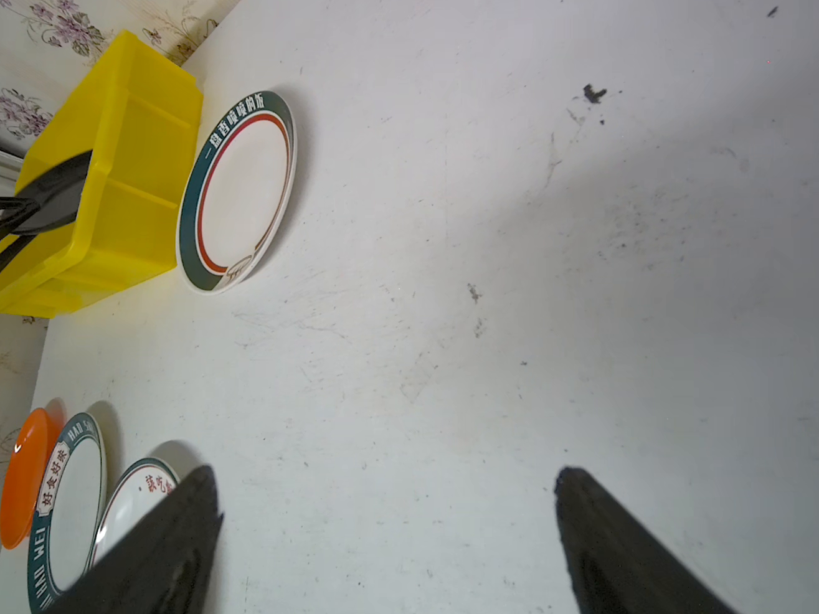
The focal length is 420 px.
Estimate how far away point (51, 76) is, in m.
0.65
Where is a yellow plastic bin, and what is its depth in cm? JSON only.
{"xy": [132, 111], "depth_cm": 42.9}
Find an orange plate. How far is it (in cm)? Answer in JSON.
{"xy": [40, 430], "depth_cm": 53.9}
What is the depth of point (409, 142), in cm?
27.8
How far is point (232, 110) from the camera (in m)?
0.41
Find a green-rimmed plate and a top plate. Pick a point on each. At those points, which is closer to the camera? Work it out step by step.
Green-rimmed plate: at (70, 503), depth ≈ 45.3 cm
Top plate: at (244, 170), depth ≈ 40.0 cm
Comparison: 40.0 < 45.3
Closer to the camera: top plate
